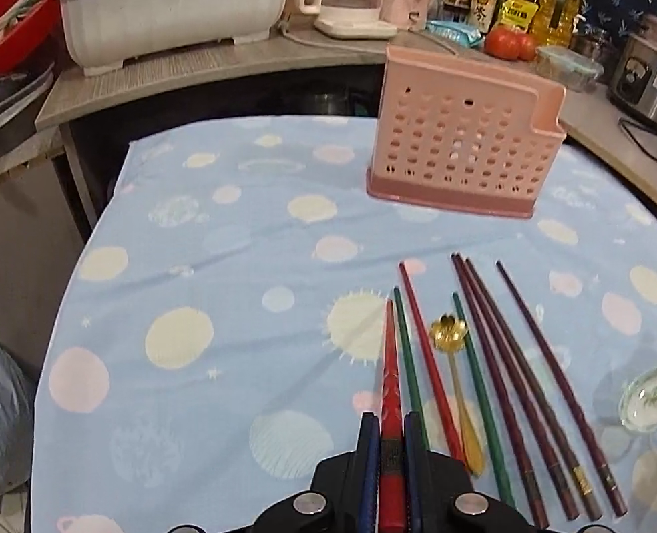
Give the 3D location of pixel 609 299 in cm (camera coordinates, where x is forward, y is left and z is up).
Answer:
(32.6, -26.7, -2.6)

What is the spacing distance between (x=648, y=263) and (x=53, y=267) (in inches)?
37.58

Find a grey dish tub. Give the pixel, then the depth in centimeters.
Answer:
(170,15), 54.3 centimeters

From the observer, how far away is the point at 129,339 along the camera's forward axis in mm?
275

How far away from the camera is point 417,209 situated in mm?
406

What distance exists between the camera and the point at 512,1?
2.908 feet

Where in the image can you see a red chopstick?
[390,378]

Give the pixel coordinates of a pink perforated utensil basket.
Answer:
(463, 141)

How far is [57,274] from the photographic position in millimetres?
685

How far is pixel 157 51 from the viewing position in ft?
2.052

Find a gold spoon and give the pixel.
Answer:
(453,351)

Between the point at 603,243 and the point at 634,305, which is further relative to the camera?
the point at 603,243

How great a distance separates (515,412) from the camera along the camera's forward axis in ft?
0.804

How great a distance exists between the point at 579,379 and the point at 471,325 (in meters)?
0.097

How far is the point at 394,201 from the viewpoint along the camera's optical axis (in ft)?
1.353

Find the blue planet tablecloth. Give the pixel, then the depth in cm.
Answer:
(230,298), 30.9 cm

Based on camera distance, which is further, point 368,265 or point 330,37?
point 330,37

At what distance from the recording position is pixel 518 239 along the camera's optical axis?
0.383 meters

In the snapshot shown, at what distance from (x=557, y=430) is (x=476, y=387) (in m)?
0.066

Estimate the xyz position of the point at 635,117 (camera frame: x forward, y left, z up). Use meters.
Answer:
(0.695, -0.667, 0.369)

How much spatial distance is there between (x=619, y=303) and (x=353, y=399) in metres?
0.279
